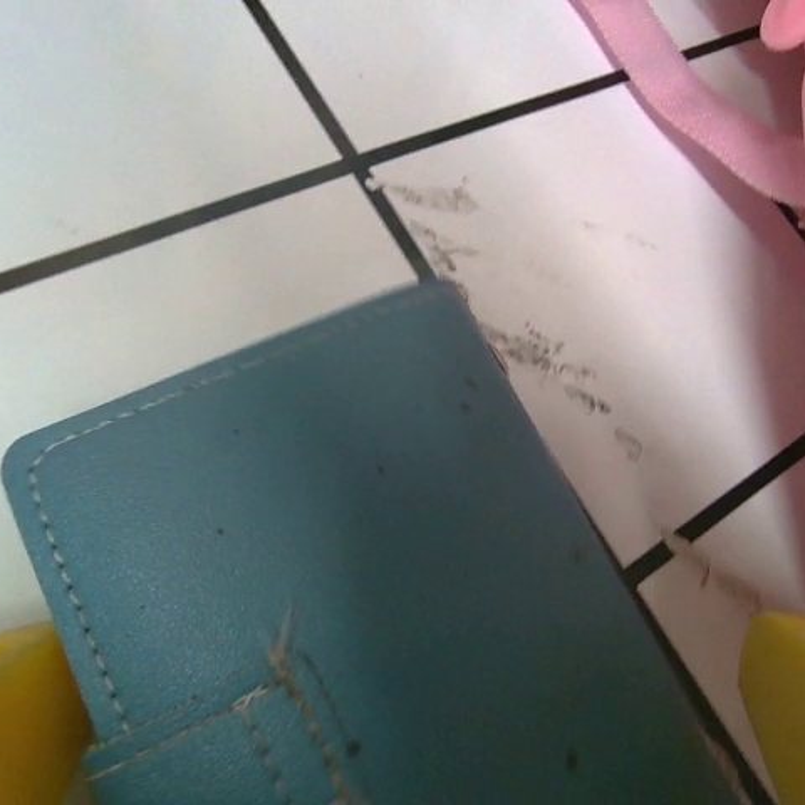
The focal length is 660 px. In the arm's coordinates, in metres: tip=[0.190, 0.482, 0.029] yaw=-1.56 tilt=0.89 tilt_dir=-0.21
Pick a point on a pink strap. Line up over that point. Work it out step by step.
Pink strap: pixel (703, 133)
Going straight down, the gripper lands at: (391, 659)
Gap right in the image ≈ 0.077 m
Gap up in the image ≈ 0.119 m
Image right, in the arm's axes = (cos(yaw), sin(yaw)) = (cos(-1.56), sin(-1.56)) = (0.011, -1.000)
Image up, in the arm's axes = (-sin(yaw), cos(yaw)) = (1.000, 0.011)
Move = gap right × image right + gap up × image up = 0.077 × (0.011, -1.000) + 0.119 × (1.000, 0.011) = (0.120, -0.076) m
New position = tip + move = (0.190, 0.482) + (0.120, -0.076) = (0.310, 0.406) m
Distance to move = √(0.120² + (-0.076)²) = 0.142 m
Lined up before moving (within 0.02 m)? 0.142 ≥ 0.02, so no
